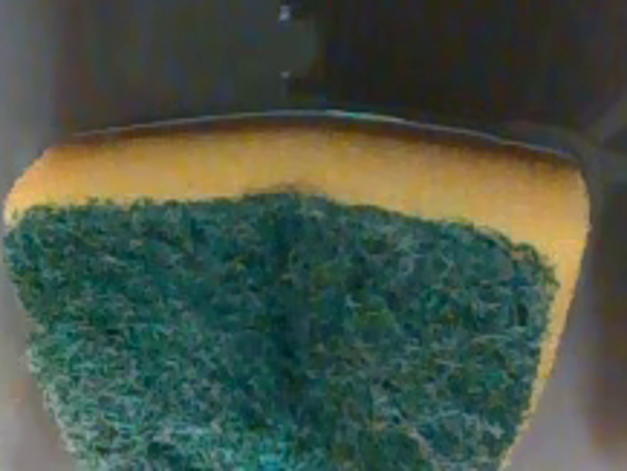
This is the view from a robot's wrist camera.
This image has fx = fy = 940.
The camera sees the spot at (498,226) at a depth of 7.9cm.
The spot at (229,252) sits 8.0cm from the camera.
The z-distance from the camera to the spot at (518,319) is 8.0cm.
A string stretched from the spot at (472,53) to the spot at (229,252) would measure 3.8cm.
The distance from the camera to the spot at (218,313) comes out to 8.1cm.
